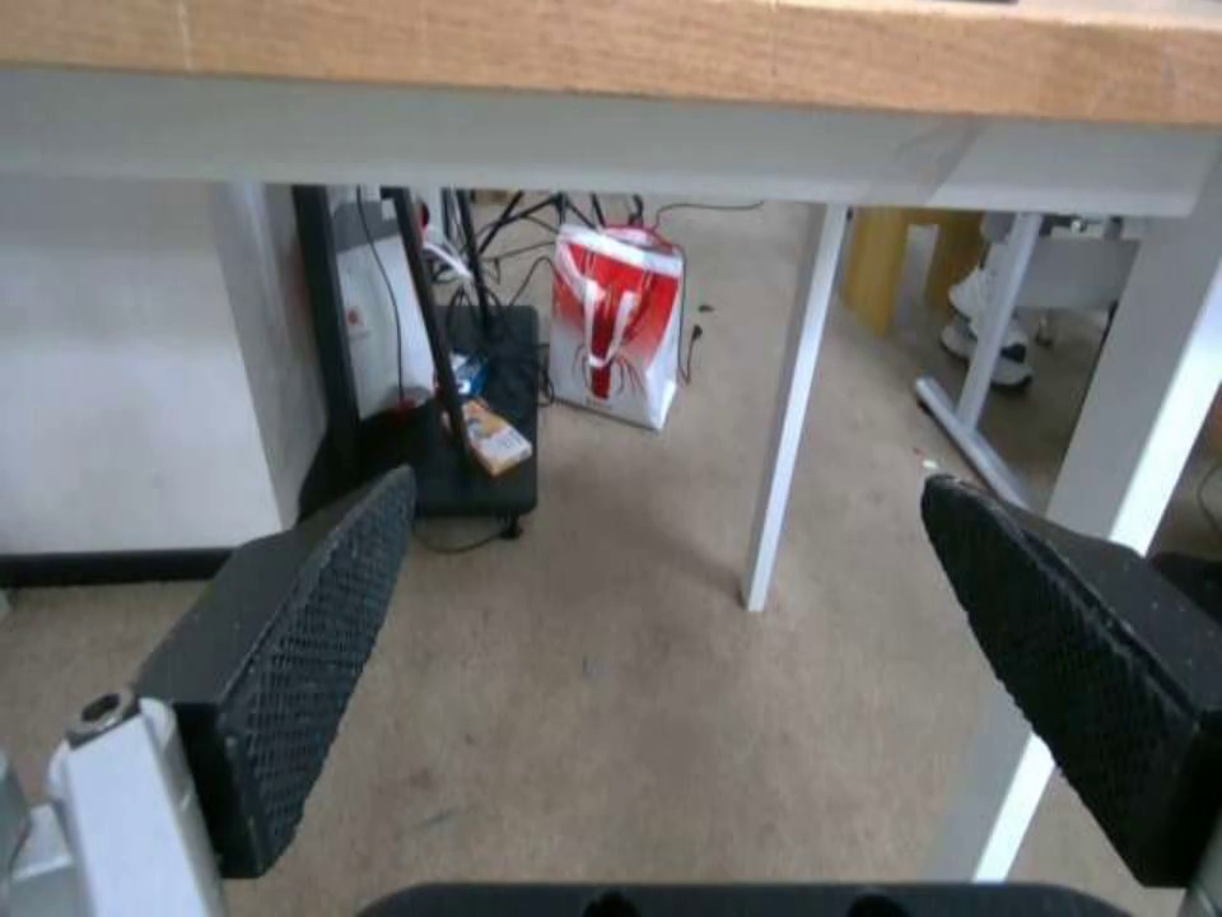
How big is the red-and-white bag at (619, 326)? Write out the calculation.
Physical span ≈ 29.5 cm
Edges: (551, 322), (679, 330)
Apparent span = √((679 − 551)² + (330 − 322)²) = 128 px
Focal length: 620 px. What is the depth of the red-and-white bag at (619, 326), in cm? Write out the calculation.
Distance from the camera = focal length × physical span ÷ apparent span = 620 × 29.5 ÷ 128 = 142.9 cm
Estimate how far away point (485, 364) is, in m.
1.421
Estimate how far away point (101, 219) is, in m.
0.787
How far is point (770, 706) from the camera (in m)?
0.933
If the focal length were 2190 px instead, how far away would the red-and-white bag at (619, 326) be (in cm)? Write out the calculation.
Distance from the camera = focal length × physical span ÷ apparent span = 2190 × 29.5 ÷ 128 = 504.7 cm
